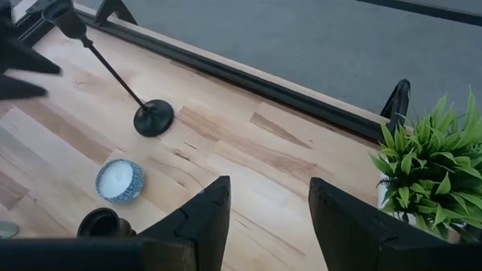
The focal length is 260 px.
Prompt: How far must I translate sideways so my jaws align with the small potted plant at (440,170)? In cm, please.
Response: For the fingers to line up with the small potted plant at (440,170), the hand should shift 14.4 centimeters right.

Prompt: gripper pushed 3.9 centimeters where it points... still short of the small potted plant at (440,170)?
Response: yes

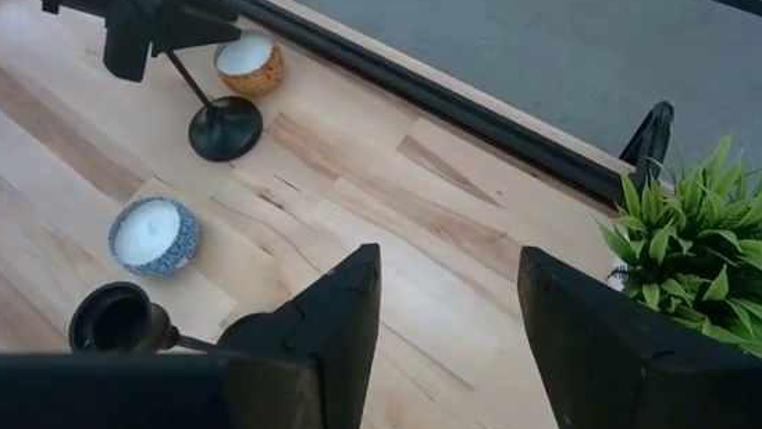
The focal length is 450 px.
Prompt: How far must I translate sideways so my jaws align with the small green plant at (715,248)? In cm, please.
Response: For the fingers to line up with the small green plant at (715,248), the hand should shift 13.6 centimeters right.

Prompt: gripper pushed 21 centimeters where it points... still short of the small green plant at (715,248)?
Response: no

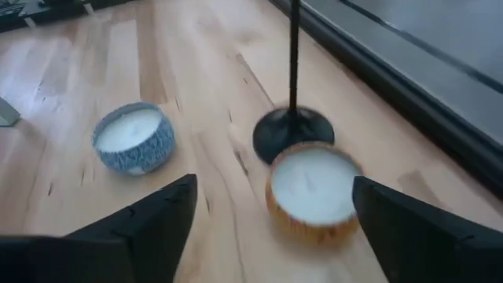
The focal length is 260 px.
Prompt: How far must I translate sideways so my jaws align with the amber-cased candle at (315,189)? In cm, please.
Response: For the fingers to line up with the amber-cased candle at (315,189), the hand should shift 2.9 centimeters right.

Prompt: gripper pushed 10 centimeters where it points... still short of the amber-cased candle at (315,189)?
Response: no

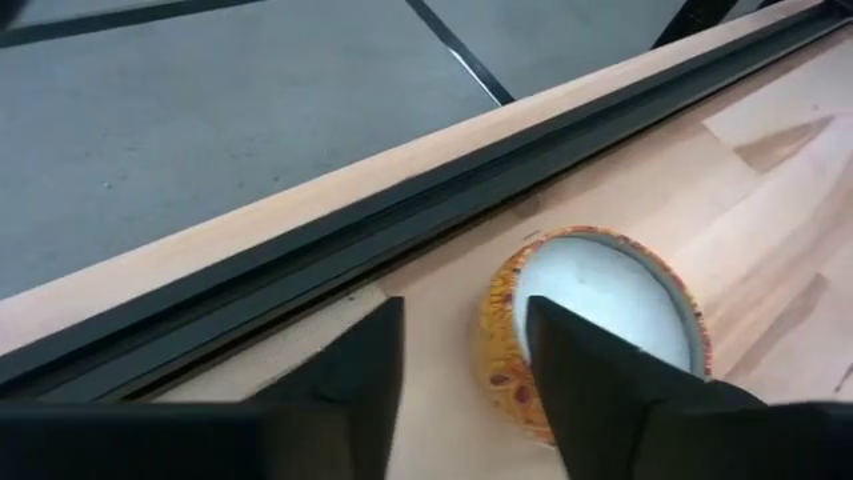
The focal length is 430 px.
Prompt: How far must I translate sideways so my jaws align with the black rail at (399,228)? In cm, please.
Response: For the fingers to line up with the black rail at (399,228), the hand should shift 2.1 centimeters left.

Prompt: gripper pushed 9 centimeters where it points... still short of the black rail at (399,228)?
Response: no

